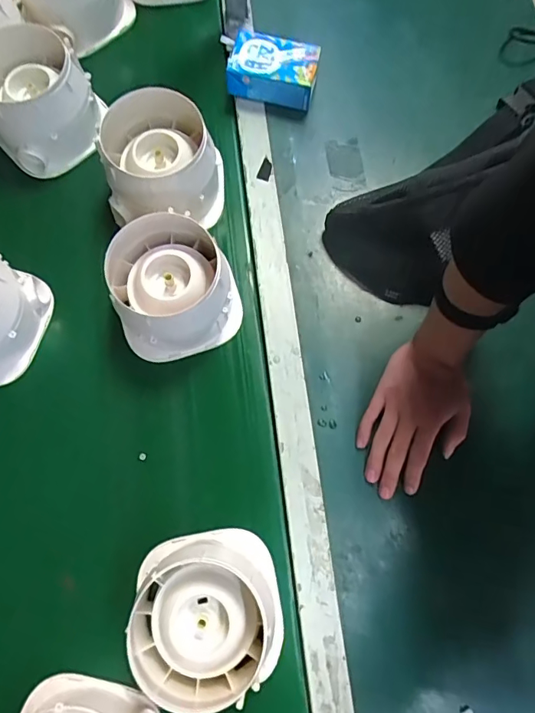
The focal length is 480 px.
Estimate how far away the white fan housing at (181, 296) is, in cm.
51.9
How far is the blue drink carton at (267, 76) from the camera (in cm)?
61.6
